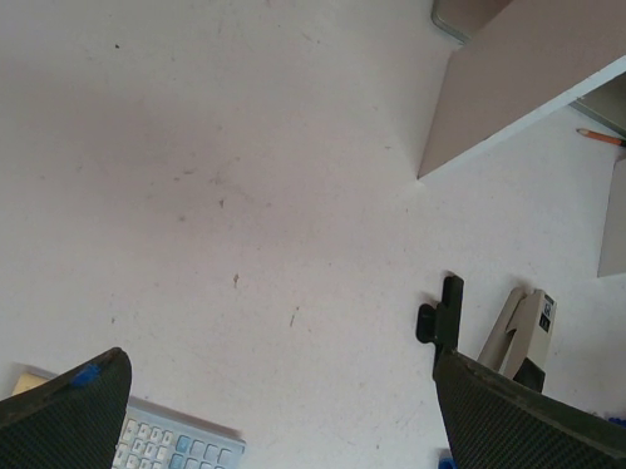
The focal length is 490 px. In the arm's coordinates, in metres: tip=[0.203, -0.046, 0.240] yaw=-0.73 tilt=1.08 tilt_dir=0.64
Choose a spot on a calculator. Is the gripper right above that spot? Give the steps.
Calculator: pixel (175, 467)
Spot straight below the gripper: (170, 373)
Error right in the picture ≈ 0.005 m
Error up in the picture ≈ -0.065 m
Picture right, in the arm's axes = (cos(yaw), sin(yaw)) = (cos(-0.73), sin(-0.73)) = (0.745, -0.667)
Picture up, in the arm's axes = (-sin(yaw), cos(yaw)) = (0.667, 0.745)
Move = error right × picture right + error up × picture up = 0.005 × (0.745, -0.667) + (-0.065) × (0.667, 0.745) = (-0.040, -0.052) m
New position = tip + move = (0.203, -0.046) + (-0.040, -0.052) = (0.163, -0.098) m
Length of the move = √((-0.040)² + (-0.052)²) = 0.066 m
Lined up (within 0.02 m)? 0.066 ≥ 0.02, so no
